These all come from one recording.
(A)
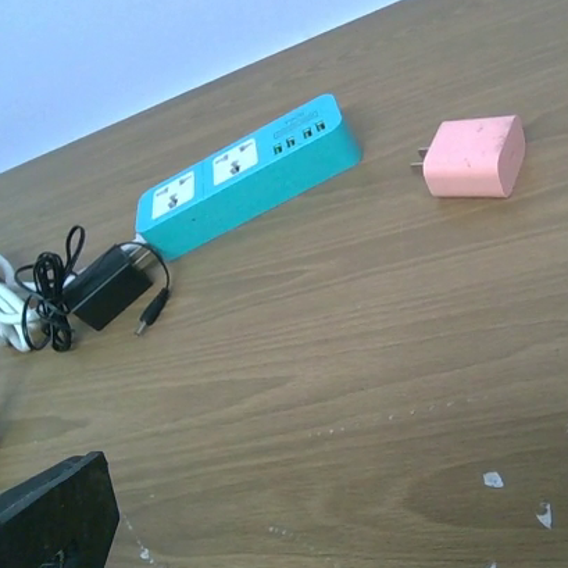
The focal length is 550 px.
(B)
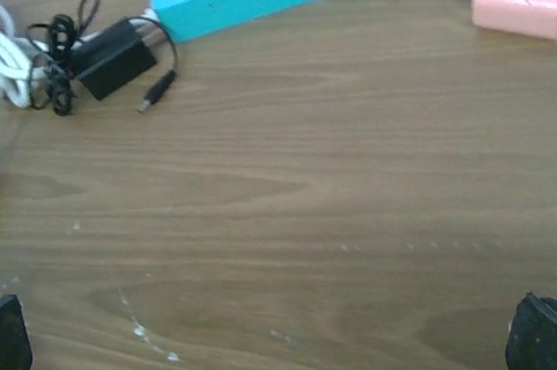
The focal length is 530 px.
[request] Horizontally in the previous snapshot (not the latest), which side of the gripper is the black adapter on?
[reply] Left
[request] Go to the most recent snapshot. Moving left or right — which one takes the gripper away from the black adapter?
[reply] Right
